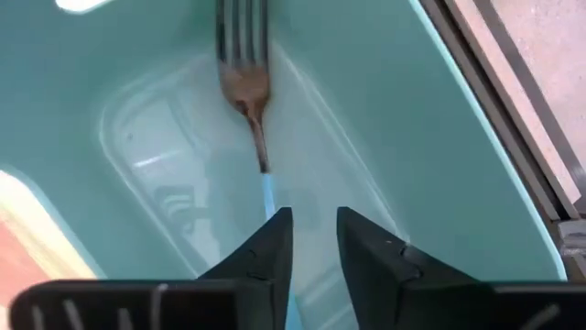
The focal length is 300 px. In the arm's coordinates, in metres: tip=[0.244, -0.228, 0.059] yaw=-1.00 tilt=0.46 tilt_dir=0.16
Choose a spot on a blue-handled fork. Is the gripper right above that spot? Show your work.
Blue-handled fork: pixel (246, 92)
Where the gripper would land: (288, 205)
Error right in the image ≈ -0.024 m
Error up in the image ≈ 0.061 m
Image right, in the arm's axes = (cos(yaw), sin(yaw)) = (cos(-1.00), sin(-1.00)) = (0.540, -0.841)
Image up, in the arm's axes = (-sin(yaw), cos(yaw)) = (0.841, 0.540)
Move = error right × image right + error up × image up = -0.024 × (0.540, -0.841) + 0.061 × (0.841, 0.540) = (0.038, 0.053) m
Goal = tip + move = (0.244, -0.228) + (0.038, 0.053) = (0.282, -0.175) m
Distance to move = √(0.038² + 0.053²) = 0.065 m
Lined up (within 0.02 m)? 0.065 ≥ 0.02, so no
